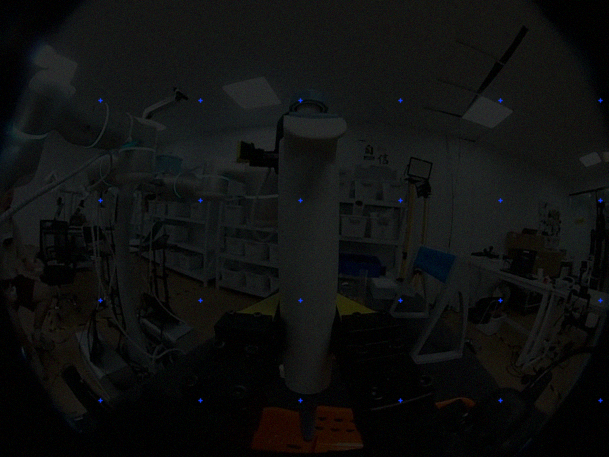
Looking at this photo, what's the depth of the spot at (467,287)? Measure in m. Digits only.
0.32

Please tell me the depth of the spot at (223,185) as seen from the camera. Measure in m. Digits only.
0.78

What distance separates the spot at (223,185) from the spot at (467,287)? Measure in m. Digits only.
0.90

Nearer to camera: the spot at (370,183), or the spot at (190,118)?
spot at (370,183)

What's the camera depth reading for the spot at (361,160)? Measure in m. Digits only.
2.67

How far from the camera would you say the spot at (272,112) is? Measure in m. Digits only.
2.66

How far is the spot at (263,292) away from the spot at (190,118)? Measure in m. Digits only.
3.07

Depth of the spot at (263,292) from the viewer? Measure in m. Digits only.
2.43

